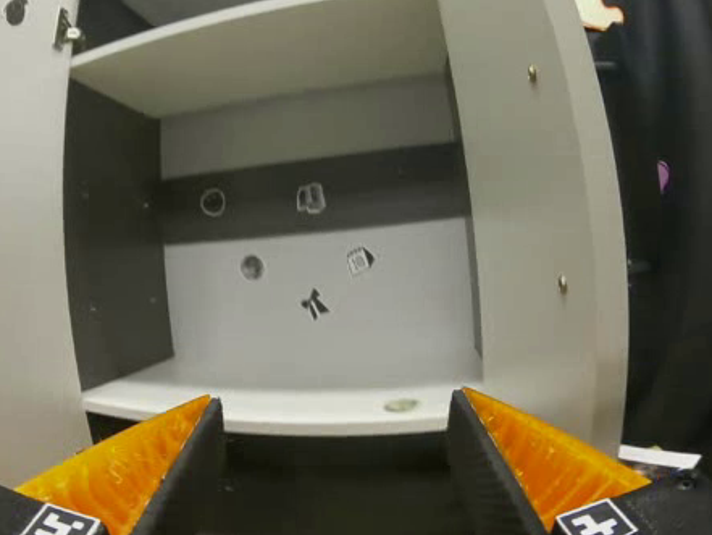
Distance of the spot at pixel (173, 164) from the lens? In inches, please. 30.0 in.
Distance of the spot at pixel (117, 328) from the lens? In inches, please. 24.6 in.
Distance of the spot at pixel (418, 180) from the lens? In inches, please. 27.1 in.
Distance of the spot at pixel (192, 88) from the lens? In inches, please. 24.0 in.
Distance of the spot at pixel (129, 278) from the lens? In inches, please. 26.3 in.
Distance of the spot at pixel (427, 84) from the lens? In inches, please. 26.3 in.
